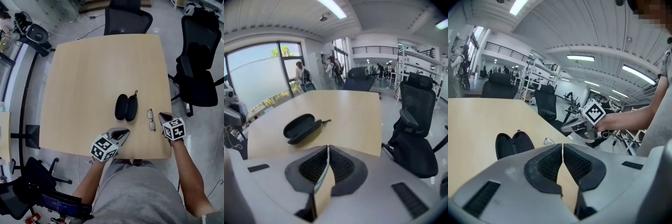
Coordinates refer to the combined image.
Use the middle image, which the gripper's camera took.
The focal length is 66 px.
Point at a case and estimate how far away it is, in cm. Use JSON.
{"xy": [302, 127], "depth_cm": 30.0}
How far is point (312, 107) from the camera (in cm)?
50.8
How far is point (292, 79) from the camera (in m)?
2.11
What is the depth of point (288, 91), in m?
2.15
